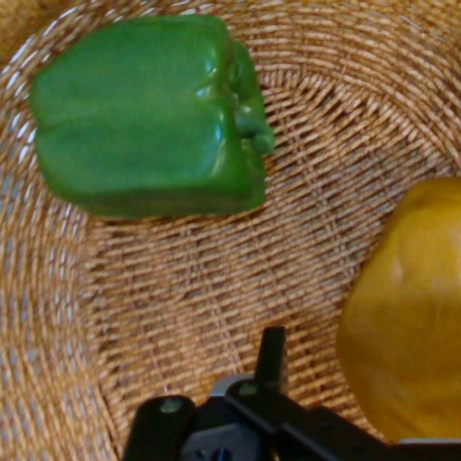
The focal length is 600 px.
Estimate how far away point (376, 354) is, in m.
0.19
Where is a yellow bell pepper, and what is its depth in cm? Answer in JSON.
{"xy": [443, 298], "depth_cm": 18.5}
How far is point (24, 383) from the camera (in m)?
0.25
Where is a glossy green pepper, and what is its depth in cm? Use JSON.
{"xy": [144, 115], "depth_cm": 19.8}
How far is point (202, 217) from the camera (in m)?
0.26
